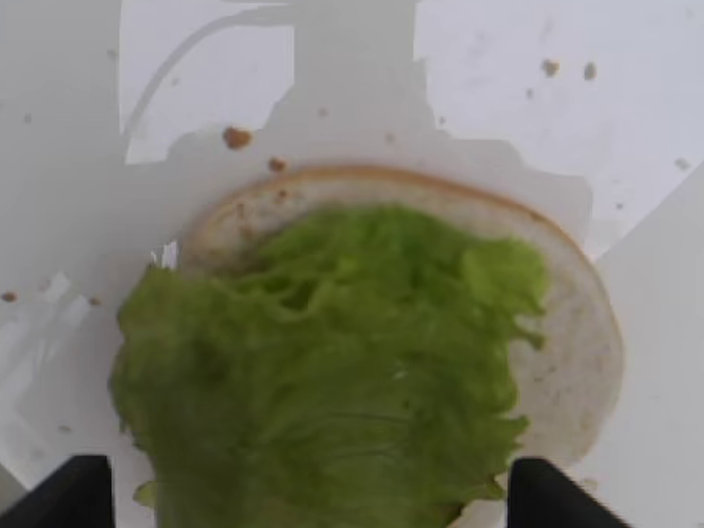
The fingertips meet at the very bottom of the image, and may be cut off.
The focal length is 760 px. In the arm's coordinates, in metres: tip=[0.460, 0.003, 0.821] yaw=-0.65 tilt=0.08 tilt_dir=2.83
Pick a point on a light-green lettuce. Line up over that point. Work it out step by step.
Light-green lettuce: pixel (324, 426)
Where the gripper would land: (315, 474)
Gap right in the image ≈ 0.001 m
Gap up in the image ≈ 0.008 m
Image right, in the arm's axes = (cos(yaw), sin(yaw)) = (cos(-0.65), sin(-0.65)) = (0.796, -0.605)
Image up, in the arm's axes = (-sin(yaw), cos(yaw)) = (0.605, 0.796)
Move = gap right * image right + gap up * image up = 0.001 * (0.796, -0.605) + 0.008 * (0.605, 0.796) = (0.006, 0.006) m
Target = tip + move = (0.460, 0.003) + (0.006, 0.006) = (0.466, 0.009) m
Distance to move = sqrt(0.006^2 + 0.006^2) = 0.008 m
Lined up before the move (within 0.02 m)? 0.008 < 0.02, so yes
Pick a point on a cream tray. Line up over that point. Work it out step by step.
Cream tray: pixel (685, 143)
Where the gripper would land: (315, 474)
Gap right in the image ≈ 0.062 m
Gap up in the image ≈ 0.050 m
Image right, in the arm's axes = (cos(yaw), sin(yaw)) = (cos(-0.65), sin(-0.65)) = (0.796, -0.605)
Image up, in the arm's axes = (-sin(yaw), cos(yaw)) = (0.605, 0.796)
Move = gap right * image right + gap up * image up = 0.062 * (0.796, -0.605) + 0.050 * (0.605, 0.796) = (0.080, 0.002) m
Target = tip + move = (0.460, 0.003) + (0.080, 0.002) = (0.540, 0.005) m
Distance to move = sqrt(0.080^2 + 0.002^2) = 0.080 m
Lined up before the move (within 0.02 m)? 0.080 >= 0.02, so no
